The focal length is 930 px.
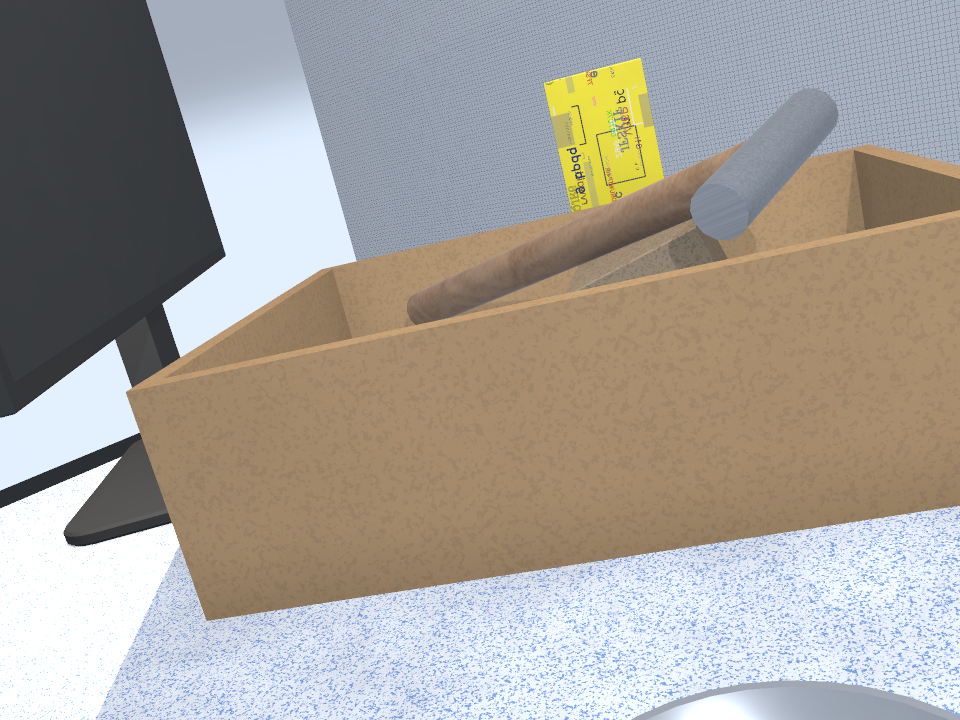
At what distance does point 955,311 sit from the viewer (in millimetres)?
367

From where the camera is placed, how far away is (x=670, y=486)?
404 mm

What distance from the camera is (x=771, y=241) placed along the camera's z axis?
64.9 cm

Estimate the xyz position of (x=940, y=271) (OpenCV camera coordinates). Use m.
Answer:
(0.179, -0.034, 0.364)

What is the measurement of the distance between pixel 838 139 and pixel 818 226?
348.4cm

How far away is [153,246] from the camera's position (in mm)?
687

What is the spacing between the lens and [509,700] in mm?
335

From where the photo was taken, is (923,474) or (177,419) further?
(177,419)

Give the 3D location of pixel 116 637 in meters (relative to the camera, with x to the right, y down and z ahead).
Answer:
(-0.180, 0.138, 0.463)

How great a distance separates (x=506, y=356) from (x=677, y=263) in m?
0.114

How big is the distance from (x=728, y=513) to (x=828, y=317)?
0.094m

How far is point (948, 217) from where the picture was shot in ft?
1.183

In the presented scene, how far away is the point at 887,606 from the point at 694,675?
0.247 ft

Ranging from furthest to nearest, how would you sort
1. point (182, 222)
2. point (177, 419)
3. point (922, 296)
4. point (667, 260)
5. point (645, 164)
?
point (182, 222), point (645, 164), point (667, 260), point (177, 419), point (922, 296)

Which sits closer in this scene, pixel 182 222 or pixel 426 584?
pixel 426 584

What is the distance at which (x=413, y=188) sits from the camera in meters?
5.468

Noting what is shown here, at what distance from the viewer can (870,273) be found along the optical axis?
36.8 centimetres

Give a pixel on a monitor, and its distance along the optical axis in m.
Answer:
[93,218], 0.565 m
